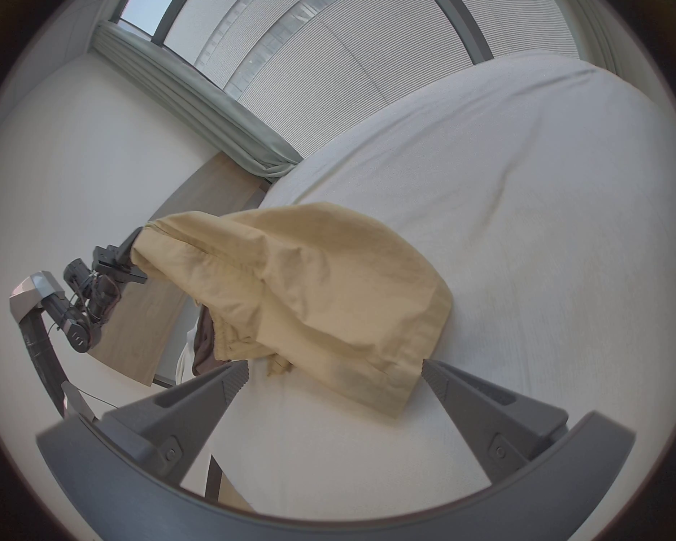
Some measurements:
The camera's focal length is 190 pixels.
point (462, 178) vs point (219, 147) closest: Point (462, 178).
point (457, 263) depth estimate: 0.174 meters.
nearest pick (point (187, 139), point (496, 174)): Point (496, 174).
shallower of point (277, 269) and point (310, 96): Point (277, 269).
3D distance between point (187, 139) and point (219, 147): 0.261 meters.
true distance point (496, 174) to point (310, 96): 1.233 meters.
